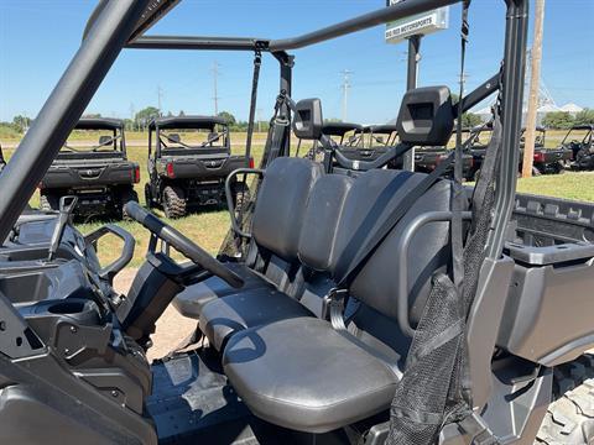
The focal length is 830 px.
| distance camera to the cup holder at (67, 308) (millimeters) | 1917 |
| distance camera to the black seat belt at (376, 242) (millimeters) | 2508 |
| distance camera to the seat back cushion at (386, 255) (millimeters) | 2471 |
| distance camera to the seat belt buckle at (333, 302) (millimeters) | 2750 |
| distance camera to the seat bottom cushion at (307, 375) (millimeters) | 2279 |
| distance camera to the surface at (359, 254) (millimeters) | 2560 |
